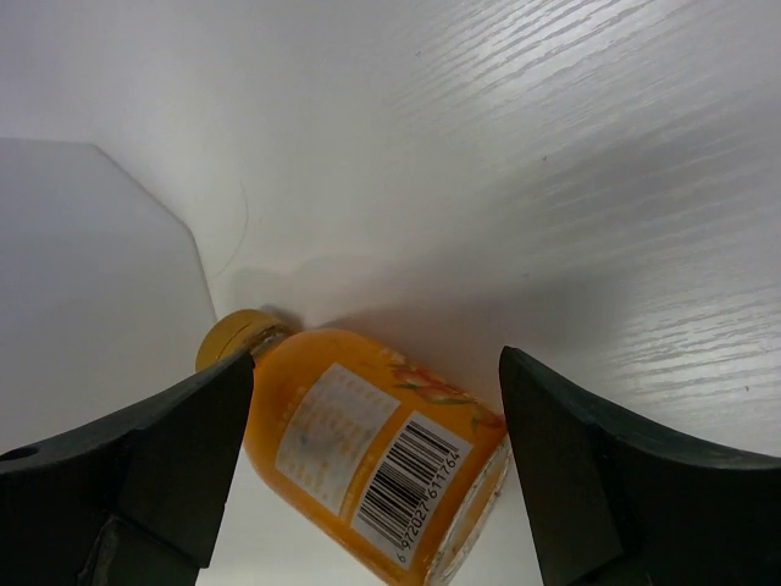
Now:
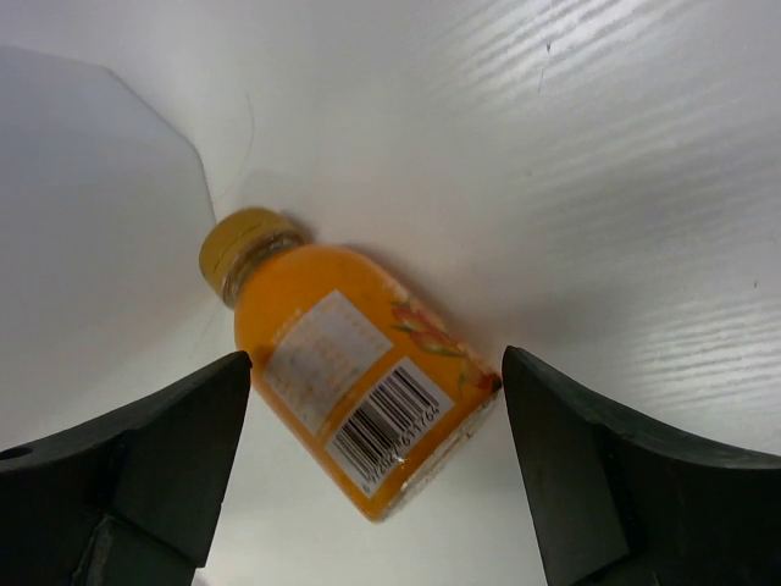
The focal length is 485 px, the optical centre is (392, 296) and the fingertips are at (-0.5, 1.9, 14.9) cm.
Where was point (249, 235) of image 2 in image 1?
[243, 332]
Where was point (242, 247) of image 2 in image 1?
[237, 344]
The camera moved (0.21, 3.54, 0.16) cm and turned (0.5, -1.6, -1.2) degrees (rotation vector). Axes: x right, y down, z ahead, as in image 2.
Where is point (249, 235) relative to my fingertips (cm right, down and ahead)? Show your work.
In image 1: (243, 332)
Lens distortion: small
Without the rotation = (243, 332) rotated by (-0.5, 1.6, 1.2) degrees = (257, 333)
Shift in y = 333 - 235 = 98 px
Pixels from centre = 333 - 296 = 37 px
Depth = (focal length × move down - pixels from centre × move ahead) / shift = (485 × 3.54 - 37 × 0.16) / 98 = (1716.9 - 5.92) / 98 = 1710.98 / 98 = 17.5 cm
Right of the camera = (x - centre x) × depth / focal length = (249 - 392) × 17.5 / 485 = -5.2 cm
Down from the camera = (y - centre y) × depth / focal length = (235 - 296) × 17.5 / 485 = -2.2 cm
Offset = (right, down, depth) - fingertips = (-5.2, -2.2, 17.5) - (-0.5, 1.9, 14.9) = (-4.7, -4.1, 2.6) cm
Would closing now pinch that exact spot? no
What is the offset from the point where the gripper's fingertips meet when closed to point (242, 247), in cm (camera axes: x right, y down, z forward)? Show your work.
In image 1: (237, 344)
Lens distortion: small
Without the rotation = (237, 344) rotated by (-0.5, 1.6, 1.2) degrees = (251, 345)
Shift in y = 345 - 247 = 98 px
Pixels from centre = 345 - 296 = 49 px
Depth = (focal length × move down - pixels from centre × move ahead) / shift = (485 × 3.54 - 49 × 0.16) / 98 = (1716.9 - 7.84) / 98 = 1709.06 / 98 = 17.4 cm
Right of the camera = (x - centre x) × depth / focal length = (242 - 392) × 17.4 / 485 = -5.4 cm
Down from the camera = (y - centre y) × depth / focal length = (247 - 296) × 17.4 / 485 = -1.8 cm
Offset = (right, down, depth) - fingertips = (-5.4, -1.8, 17.4) - (-0.5, 1.9, 14.9) = (-4.9, -3.7, 2.5) cm
Would closing now pinch that exact spot? no
